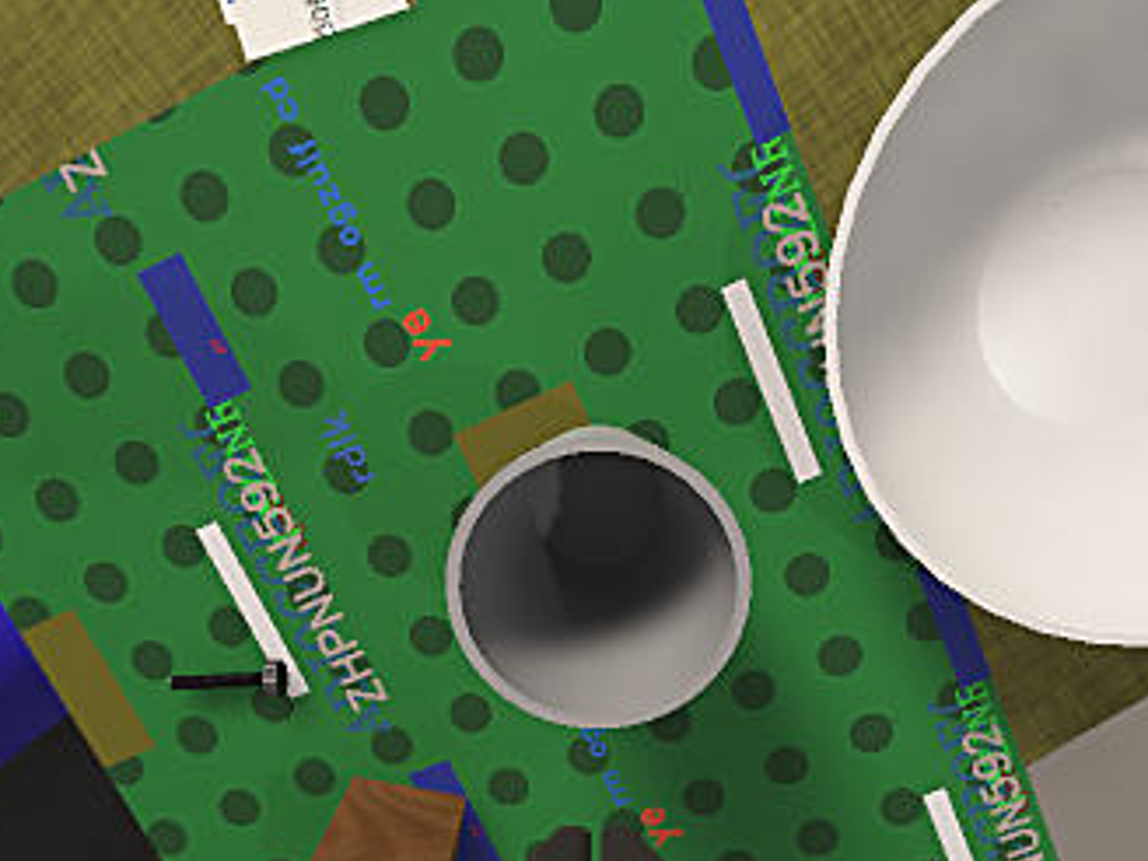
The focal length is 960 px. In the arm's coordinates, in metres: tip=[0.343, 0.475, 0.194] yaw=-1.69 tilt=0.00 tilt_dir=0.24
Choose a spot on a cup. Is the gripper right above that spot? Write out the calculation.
Cup: pixel (596, 579)
Going straight down, the gripper lands at: (598, 482)
Error right in the picture ≈ 0.000 m
Error up in the picture ≈ -0.028 m
Picture right, in the arm's axes = (cos(yaw), sin(yaw)) = (cos(-1.69), sin(-1.69)) = (-0.119, -0.993)
Picture up, in the arm's axes = (-sin(yaw), cos(yaw)) = (0.993, -0.119)
Move = error right * picture right + error up * picture up = 0.000 * (-0.119, -0.993) + (-0.028) * (0.993, -0.119) = (-0.028, 0.003) m
New position = tip + move = (0.343, 0.475) + (-0.028, 0.003) = (0.315, 0.478) m
Distance to move = sqrt((-0.028)^2 + 0.003^2) = 0.028 m
Lined up (within 0.02 m)? 0.028 >= 0.02, so no
